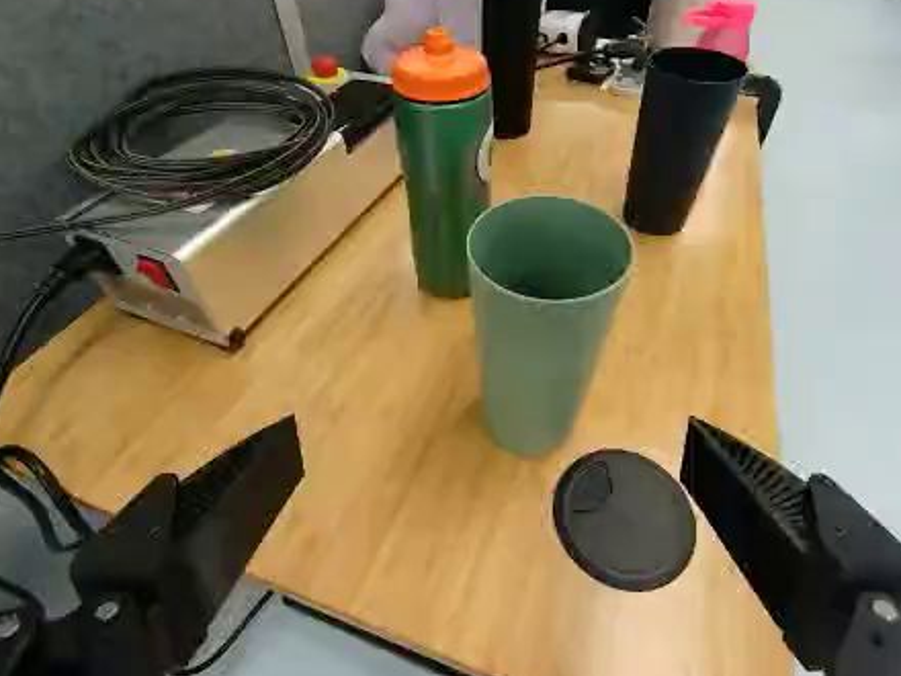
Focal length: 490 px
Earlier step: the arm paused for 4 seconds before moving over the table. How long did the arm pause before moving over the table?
4 seconds
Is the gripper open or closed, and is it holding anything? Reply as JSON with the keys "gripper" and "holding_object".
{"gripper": "open", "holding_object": false}
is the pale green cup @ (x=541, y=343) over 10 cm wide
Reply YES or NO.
NO
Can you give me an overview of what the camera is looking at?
The camera looks down at a wooden tabletop with cups and a bottle standing on it, plus a metal box with a red switch to the left. Two black gripper fingers reach in from the bottom corners. A grey surface rises behind the table on the left, and a pale floor shows on the right.
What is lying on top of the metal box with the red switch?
A coil of black cable is lying on top of the metal box.
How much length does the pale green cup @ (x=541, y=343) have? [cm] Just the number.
17.2
